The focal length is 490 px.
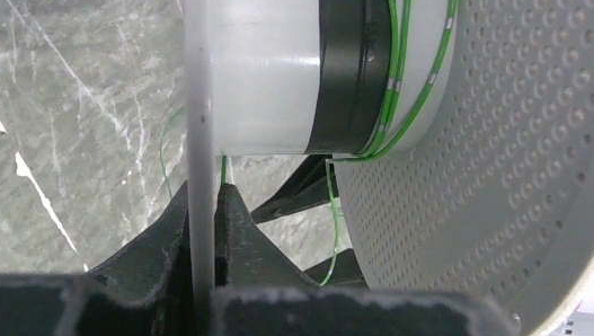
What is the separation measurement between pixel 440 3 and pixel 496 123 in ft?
0.111

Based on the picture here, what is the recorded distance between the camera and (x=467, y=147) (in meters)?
0.121

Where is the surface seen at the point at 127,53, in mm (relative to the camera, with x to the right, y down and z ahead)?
(-164, -111, 450)

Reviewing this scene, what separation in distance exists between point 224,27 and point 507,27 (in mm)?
62

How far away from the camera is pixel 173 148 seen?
481mm

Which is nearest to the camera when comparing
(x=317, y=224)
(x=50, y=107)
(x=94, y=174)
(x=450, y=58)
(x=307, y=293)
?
(x=307, y=293)

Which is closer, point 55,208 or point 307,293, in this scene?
point 307,293

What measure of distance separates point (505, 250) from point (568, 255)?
1.7 centimetres

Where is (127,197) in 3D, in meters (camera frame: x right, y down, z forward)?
(-0.160, 0.028, 0.447)

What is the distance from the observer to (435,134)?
0.134m

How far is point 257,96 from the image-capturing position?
125 millimetres

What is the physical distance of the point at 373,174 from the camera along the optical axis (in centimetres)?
17.2

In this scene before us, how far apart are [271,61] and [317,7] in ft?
0.057

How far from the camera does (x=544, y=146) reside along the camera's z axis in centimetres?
10.0

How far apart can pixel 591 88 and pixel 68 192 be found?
408 mm

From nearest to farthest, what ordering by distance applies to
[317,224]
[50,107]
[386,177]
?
[386,177], [50,107], [317,224]

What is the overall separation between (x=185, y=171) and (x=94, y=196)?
0.323 feet

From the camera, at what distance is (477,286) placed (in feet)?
0.390

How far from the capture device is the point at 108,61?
1.431 feet

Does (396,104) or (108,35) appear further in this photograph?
(108,35)

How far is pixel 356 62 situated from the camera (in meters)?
0.124

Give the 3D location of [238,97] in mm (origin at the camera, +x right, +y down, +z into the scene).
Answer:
(-15, -18, 125)

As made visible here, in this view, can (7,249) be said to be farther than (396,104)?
Yes
